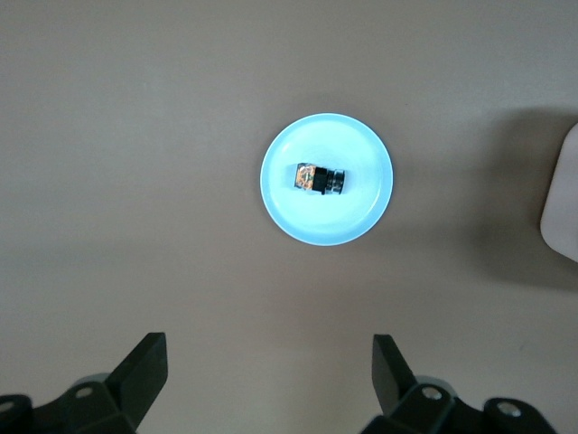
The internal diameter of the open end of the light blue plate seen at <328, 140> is 7 inches.
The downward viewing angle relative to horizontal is 78°.
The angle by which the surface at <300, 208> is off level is 1°.
